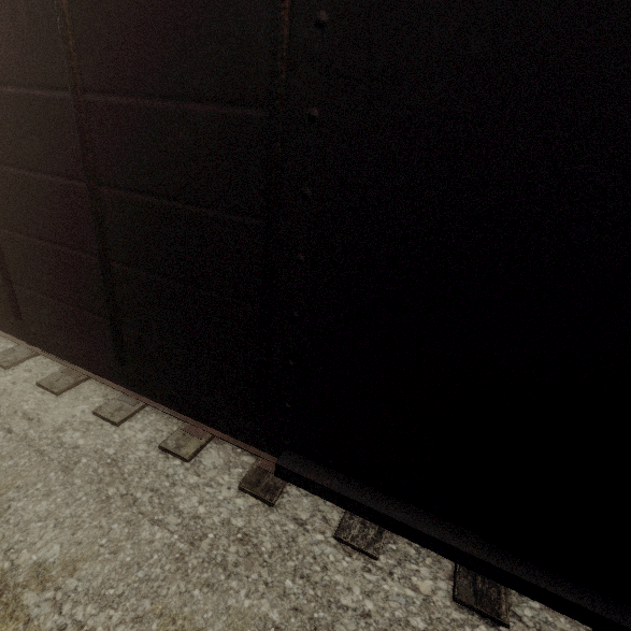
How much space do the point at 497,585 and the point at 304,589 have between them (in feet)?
5.26

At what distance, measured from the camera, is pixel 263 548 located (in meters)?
3.05

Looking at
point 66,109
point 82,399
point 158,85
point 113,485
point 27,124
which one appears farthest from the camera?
point 82,399

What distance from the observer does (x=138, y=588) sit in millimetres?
2783

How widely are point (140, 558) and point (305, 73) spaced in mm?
3758

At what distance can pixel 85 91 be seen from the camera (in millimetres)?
1970

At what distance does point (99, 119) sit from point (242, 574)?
3531 mm

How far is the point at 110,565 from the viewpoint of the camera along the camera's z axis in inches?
114

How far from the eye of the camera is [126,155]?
202 cm

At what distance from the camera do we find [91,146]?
6.91 feet

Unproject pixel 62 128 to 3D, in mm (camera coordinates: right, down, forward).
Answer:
(-1590, -1178, 2144)

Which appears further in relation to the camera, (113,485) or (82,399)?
(82,399)

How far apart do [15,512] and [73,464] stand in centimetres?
56

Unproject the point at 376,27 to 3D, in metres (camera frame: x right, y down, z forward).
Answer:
(0.23, -1.11, 1.30)

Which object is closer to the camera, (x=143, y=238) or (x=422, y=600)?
(x=143, y=238)

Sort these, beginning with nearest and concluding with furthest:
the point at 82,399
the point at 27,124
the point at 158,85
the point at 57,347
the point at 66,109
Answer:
the point at 158,85, the point at 66,109, the point at 27,124, the point at 57,347, the point at 82,399

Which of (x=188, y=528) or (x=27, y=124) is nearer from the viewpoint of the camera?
(x=27, y=124)

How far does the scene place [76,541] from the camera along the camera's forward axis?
3.04 m

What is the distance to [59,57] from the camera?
1.95 metres

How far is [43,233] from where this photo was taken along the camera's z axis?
263cm

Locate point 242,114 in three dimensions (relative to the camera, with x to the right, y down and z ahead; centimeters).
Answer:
(-35, -97, 165)

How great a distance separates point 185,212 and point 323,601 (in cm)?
310

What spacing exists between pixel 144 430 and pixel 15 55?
11.5ft
